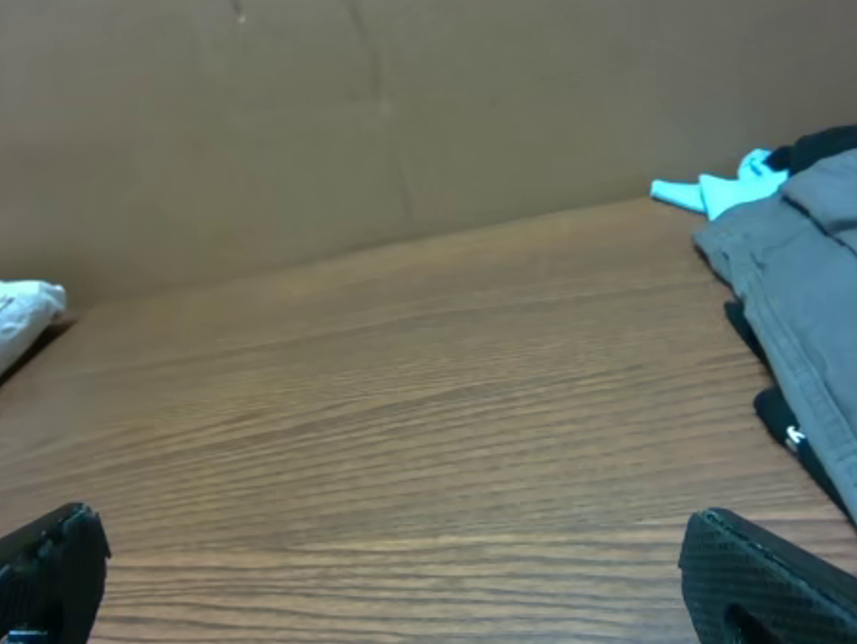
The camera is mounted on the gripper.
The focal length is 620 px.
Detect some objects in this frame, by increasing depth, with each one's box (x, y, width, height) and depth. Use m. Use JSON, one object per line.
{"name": "black cloth", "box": [724, 301, 122, 212], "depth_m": 0.310}
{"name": "light blue cloth", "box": [649, 149, 139, 72], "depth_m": 0.497}

